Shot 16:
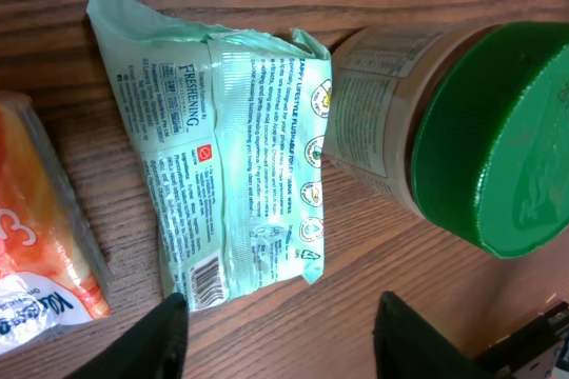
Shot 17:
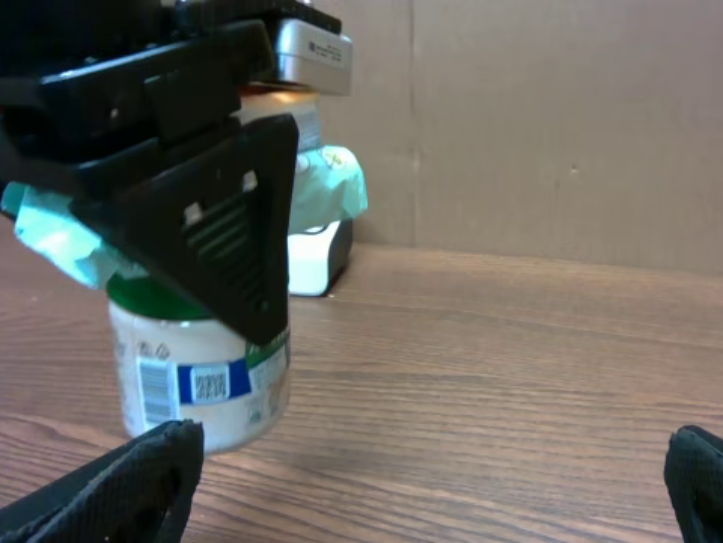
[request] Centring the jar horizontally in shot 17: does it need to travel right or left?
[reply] right
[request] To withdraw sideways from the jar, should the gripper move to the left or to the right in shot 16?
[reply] left
